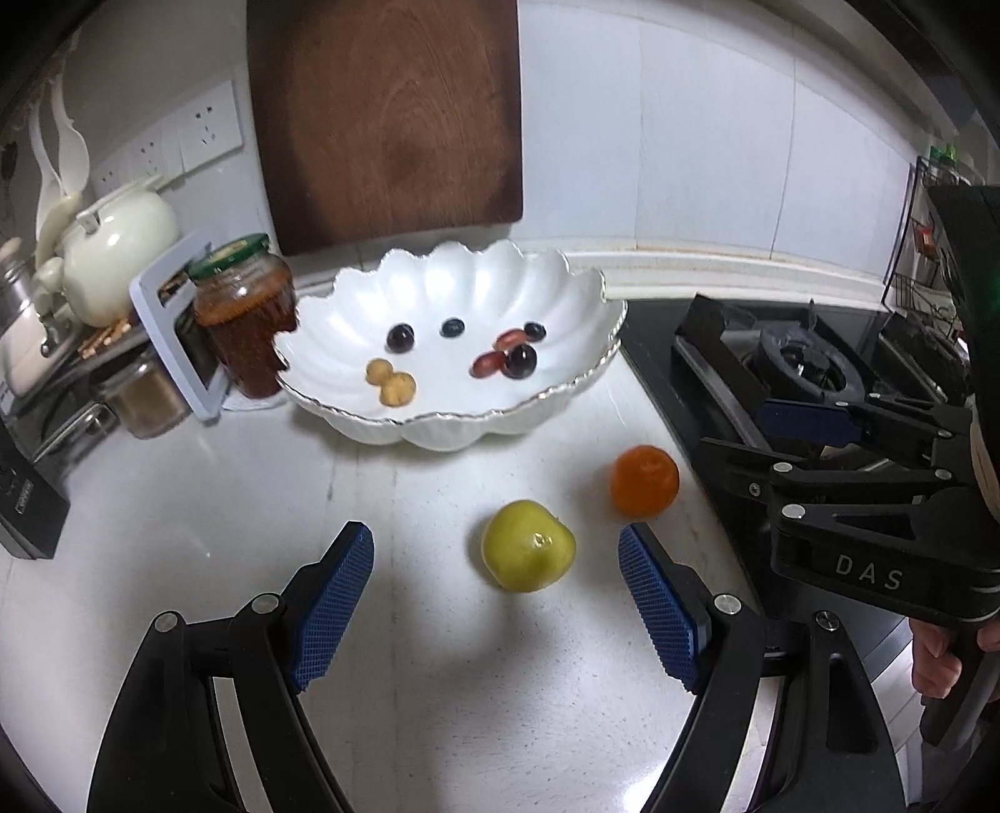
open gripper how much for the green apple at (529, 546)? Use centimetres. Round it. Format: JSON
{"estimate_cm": 5}
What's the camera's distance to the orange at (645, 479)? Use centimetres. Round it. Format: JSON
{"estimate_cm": 21}
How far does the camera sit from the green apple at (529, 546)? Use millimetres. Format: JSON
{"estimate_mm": 175}
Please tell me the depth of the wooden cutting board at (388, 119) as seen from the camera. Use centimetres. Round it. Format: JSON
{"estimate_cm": 27}
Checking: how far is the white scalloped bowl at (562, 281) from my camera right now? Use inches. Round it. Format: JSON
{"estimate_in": 14}
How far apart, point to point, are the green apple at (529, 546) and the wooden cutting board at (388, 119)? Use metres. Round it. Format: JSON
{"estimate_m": 0.38}
